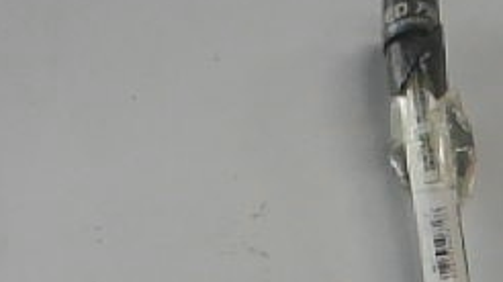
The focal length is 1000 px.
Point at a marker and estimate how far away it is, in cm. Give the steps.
Location: (432, 176)
Endpoints: (401, 181), (470, 176)
Span in pixels = √((470 − 401)² + (181 − 176)²) = 69 px
Real span ≈ 2.4 cm
Distance = focal length × real span ÷ span in pixels = 1000 × 2.4 ÷ 69 = 34.8 cm
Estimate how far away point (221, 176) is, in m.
0.358
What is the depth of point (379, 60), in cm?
36.4
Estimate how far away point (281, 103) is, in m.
0.363
